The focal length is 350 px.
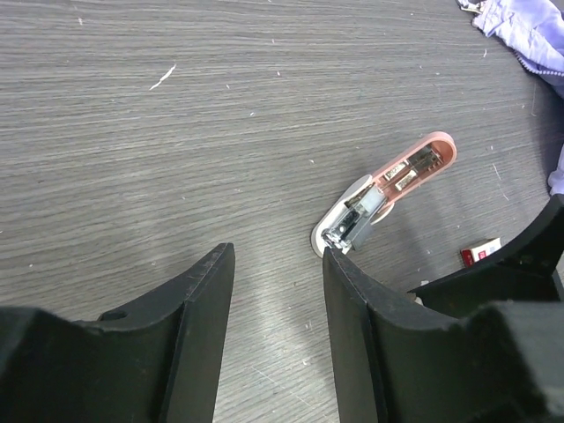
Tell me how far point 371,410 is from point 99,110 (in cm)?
20.6

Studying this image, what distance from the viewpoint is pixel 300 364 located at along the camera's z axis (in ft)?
0.71

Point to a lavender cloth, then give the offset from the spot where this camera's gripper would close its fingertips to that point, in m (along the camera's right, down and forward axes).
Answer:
(529, 35), offset (0.281, -0.217, 0.235)

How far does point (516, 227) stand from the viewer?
330mm

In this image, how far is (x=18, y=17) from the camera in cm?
19.3

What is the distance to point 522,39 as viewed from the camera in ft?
1.26

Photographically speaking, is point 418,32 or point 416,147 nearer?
point 416,147

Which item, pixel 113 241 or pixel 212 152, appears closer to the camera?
pixel 113 241

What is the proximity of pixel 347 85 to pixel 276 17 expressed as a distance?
3.04 inches

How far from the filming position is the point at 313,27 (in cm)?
28.0

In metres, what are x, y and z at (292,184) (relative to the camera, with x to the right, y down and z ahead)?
(0.007, -0.020, 0.241)

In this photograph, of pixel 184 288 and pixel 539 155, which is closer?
pixel 184 288

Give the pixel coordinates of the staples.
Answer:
[480, 254]

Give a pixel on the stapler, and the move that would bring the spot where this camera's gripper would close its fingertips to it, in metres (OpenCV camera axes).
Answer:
(383, 194), offset (0.074, -0.030, 0.094)

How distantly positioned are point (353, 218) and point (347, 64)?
0.14m

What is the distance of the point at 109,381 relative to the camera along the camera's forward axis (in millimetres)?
48

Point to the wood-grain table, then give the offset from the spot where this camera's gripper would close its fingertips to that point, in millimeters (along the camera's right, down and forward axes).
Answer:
[176, 132], offset (-64, -67, 67)

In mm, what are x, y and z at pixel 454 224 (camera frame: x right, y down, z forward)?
(149, 10, 296)

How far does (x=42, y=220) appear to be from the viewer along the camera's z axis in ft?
0.58

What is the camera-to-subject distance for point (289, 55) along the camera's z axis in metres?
0.26

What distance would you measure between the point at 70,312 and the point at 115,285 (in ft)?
0.08
